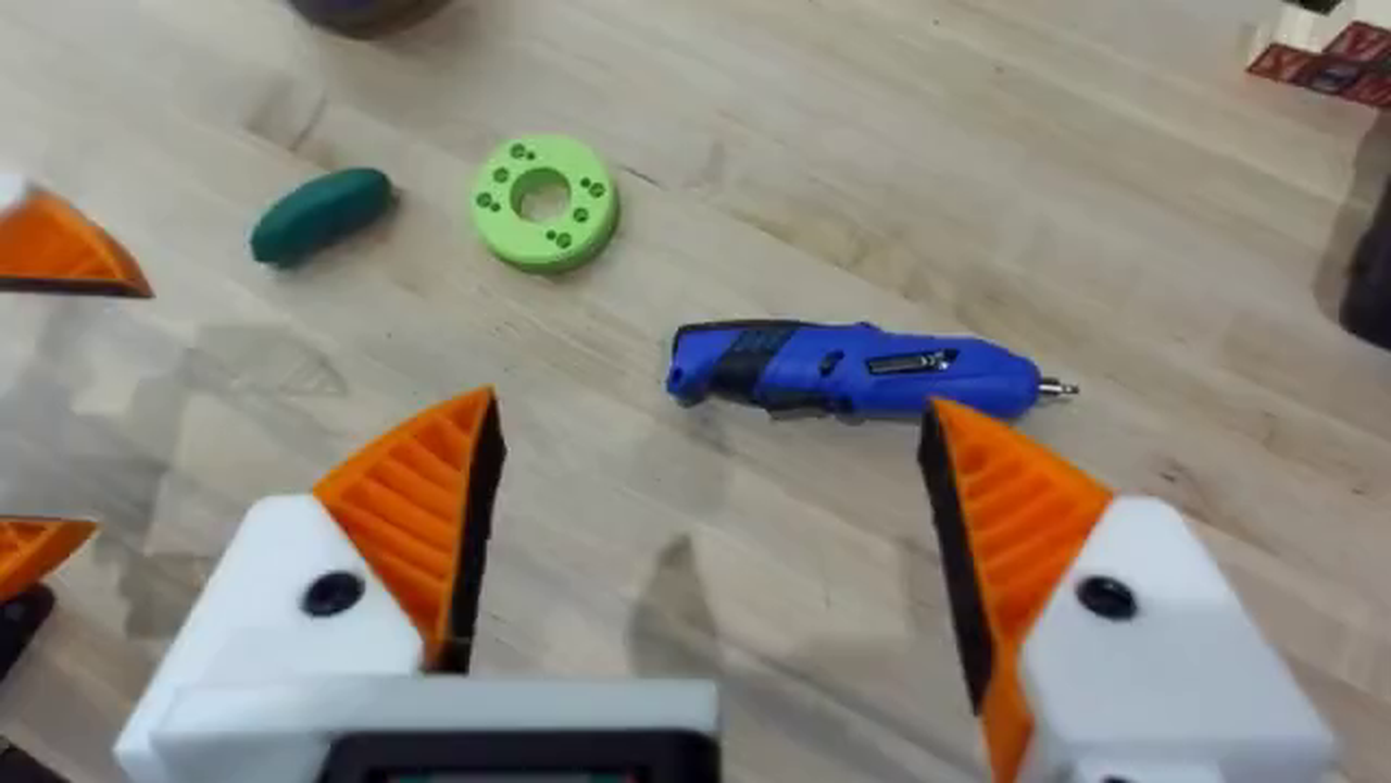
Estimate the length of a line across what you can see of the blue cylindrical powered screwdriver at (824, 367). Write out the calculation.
Physical span ≈ 19.8 cm
Edge pixels: (673, 363), (1040, 375)
Span in pixels = √((1040 − 673)² + (375 − 363)²) = 367 px
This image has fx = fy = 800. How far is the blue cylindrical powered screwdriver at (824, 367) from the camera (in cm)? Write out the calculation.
Distance = focal length × physical span / span in pixels = 800 × 19.8 / 367 = 43.2 cm
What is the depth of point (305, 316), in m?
0.488
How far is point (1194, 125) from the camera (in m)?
0.511
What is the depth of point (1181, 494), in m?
0.447
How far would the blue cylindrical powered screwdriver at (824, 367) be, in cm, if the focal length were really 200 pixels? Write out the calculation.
Distance = focal length × physical span / span in pixels = 200 × 19.8 / 367 = 10.8 cm
